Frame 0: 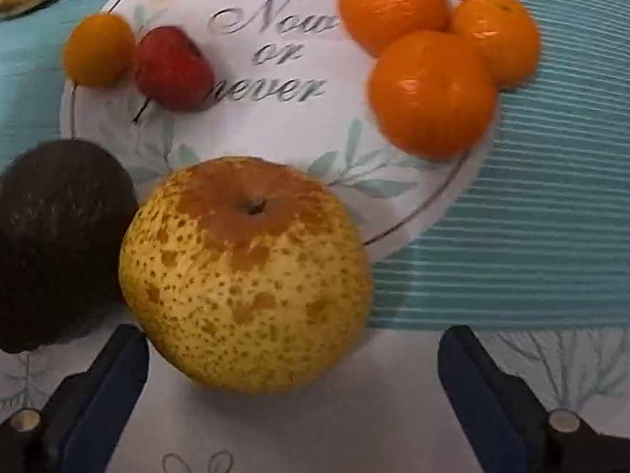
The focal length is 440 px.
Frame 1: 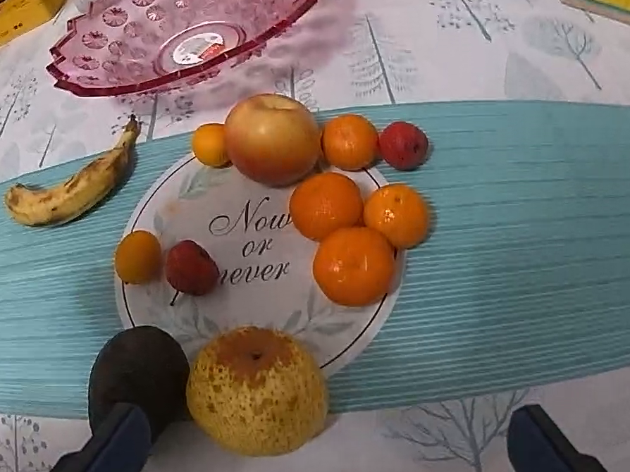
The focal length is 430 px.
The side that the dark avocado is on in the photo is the left.
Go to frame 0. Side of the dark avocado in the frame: left.
